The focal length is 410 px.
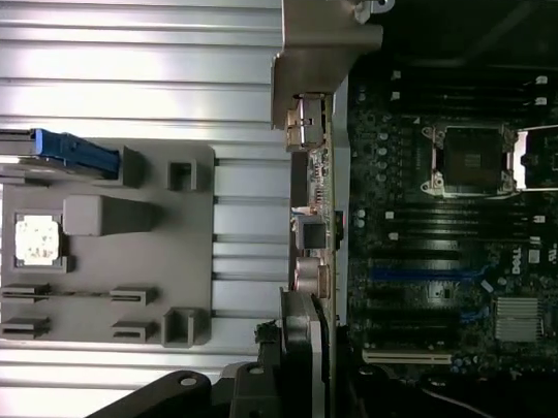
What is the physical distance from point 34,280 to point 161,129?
8.11 inches

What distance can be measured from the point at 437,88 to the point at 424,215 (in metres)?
0.13

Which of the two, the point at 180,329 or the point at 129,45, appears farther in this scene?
the point at 129,45

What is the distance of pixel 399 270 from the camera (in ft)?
1.33

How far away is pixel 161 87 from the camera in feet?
1.41

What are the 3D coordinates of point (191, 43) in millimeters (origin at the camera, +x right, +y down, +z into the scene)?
(-92, -174, 431)

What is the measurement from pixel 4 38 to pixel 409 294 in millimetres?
501

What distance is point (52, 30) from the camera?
1.419 feet

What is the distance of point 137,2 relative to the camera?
0.43 m

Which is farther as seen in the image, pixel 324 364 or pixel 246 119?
pixel 246 119

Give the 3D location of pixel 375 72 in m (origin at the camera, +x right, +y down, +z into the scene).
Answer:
(0.096, -0.136, 0.407)

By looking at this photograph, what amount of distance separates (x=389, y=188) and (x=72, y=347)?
1.218 ft

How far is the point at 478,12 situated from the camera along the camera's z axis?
28.9 cm

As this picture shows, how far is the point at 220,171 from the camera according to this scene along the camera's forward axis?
1.409ft

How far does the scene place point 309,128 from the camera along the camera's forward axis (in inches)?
5.04

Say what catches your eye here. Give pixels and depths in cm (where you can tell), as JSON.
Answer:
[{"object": "gpu", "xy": [315, 205]}, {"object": "motherboard", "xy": [468, 248], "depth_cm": 40.6}]

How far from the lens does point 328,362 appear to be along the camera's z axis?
0.401 feet

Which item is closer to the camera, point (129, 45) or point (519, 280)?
point (519, 280)
